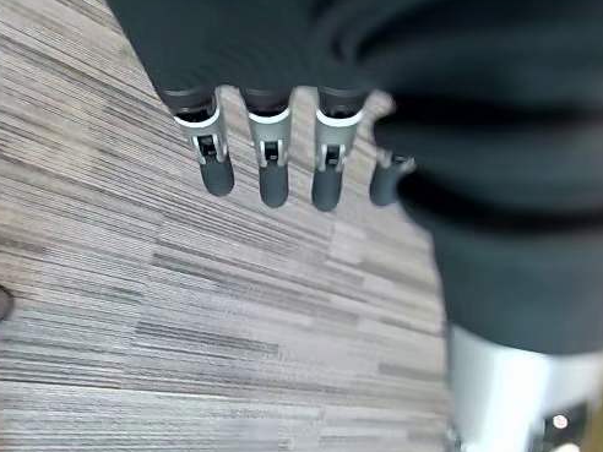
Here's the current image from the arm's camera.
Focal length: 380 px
From the lens, pixel x=467, y=175 is about 60 mm away.
Measured from the camera, pixel x=484, y=196 is 61 mm away.
In camera coordinates, pixel x=61, y=371 has a depth of 500 mm.
Checking pixel x=335, y=287 against pixel x=338, y=72, the one with less depth is pixel x=338, y=72.
The z-distance from the camera to pixel x=336, y=380 is 725 mm.
